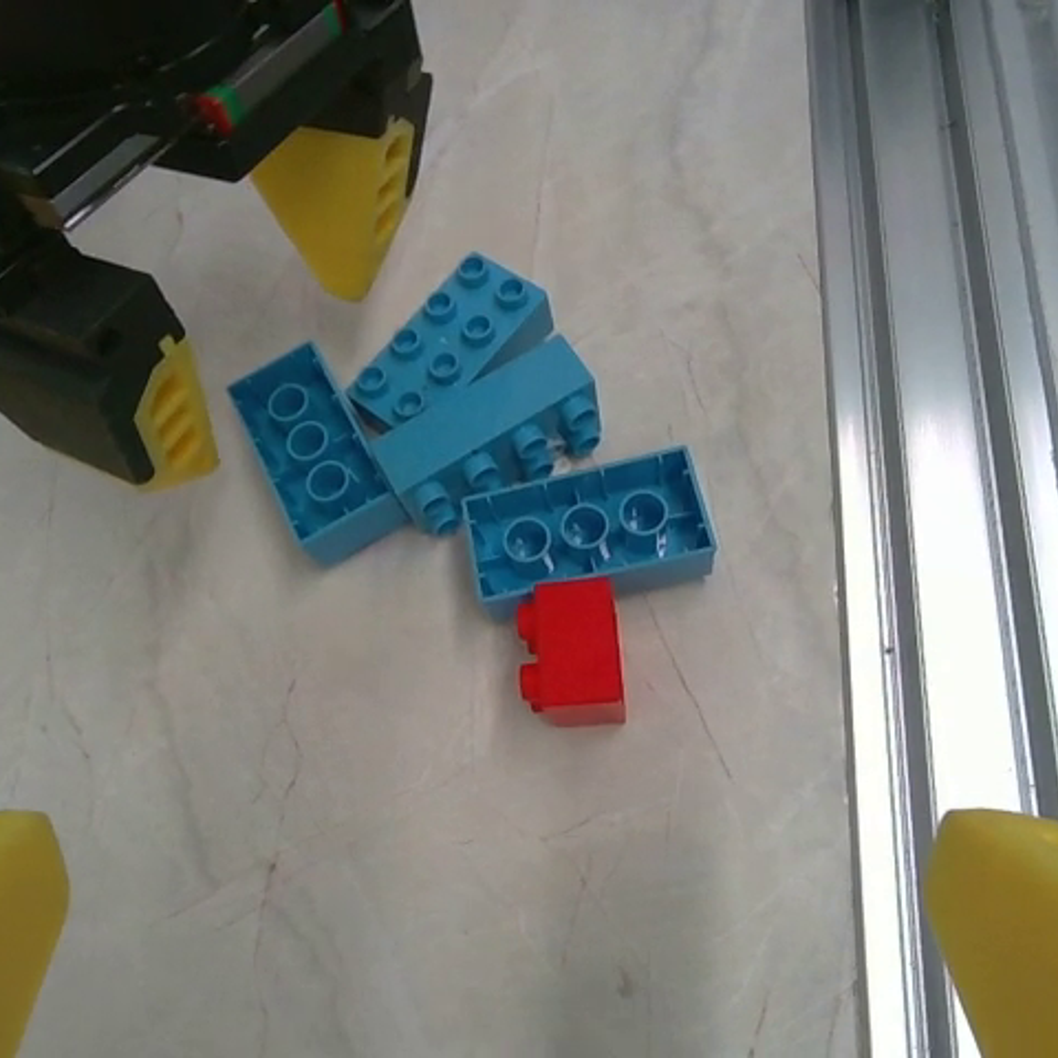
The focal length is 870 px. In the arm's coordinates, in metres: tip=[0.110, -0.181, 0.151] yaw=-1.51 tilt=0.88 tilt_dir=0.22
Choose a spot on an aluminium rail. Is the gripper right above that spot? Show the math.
Aluminium rail: pixel (966, 441)
Spot straight below the gripper: (599, 883)
Error right in the picture ≈ 0.112 m
Error up in the picture ≈ 0.114 m
Picture right, in the arm's axes = (cos(yaw), sin(yaw)) = (cos(-1.51), sin(-1.51)) = (0.061, -0.998)
Picture up, in the arm's axes = (-sin(yaw), cos(yaw)) = (0.998, 0.061)
Move = error right × picture right + error up × picture up = 0.112 × (0.061, -0.998) + 0.114 × (0.998, 0.061) = (0.121, -0.105) m
New position = tip + move = (0.110, -0.181) + (0.121, -0.105) = (0.231, -0.286) m
Length of the move = √(0.121² + (-0.105)²) = 0.160 m
Lined up (within 0.02 m)? 0.160 ≥ 0.02, so no
